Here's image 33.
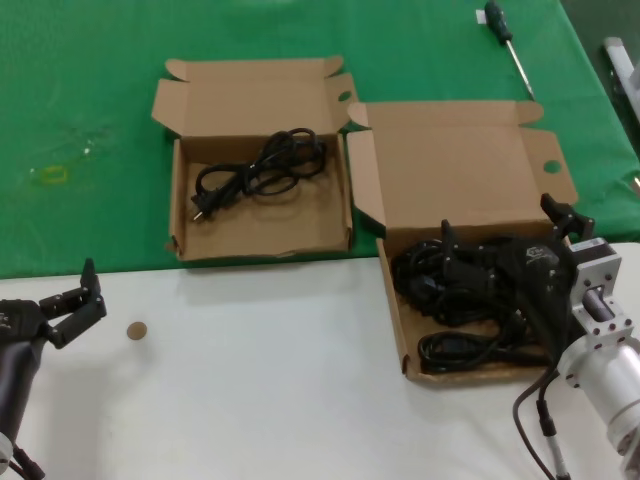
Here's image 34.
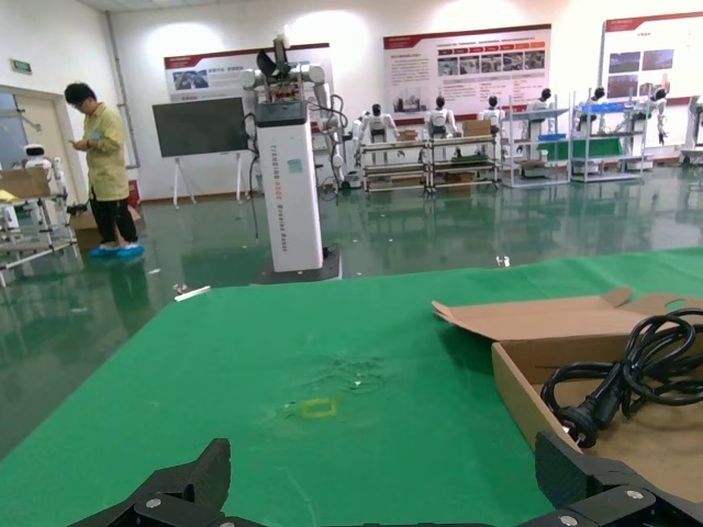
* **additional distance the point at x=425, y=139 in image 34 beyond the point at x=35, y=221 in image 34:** 1.30 m
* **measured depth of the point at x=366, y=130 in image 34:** 5.75 m
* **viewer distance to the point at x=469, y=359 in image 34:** 0.59 m
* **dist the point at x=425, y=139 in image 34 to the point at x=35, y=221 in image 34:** 4.64 m
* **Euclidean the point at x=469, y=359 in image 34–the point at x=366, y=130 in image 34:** 5.50 m
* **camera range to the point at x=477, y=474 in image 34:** 0.39 m
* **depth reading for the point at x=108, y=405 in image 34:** 0.55 m
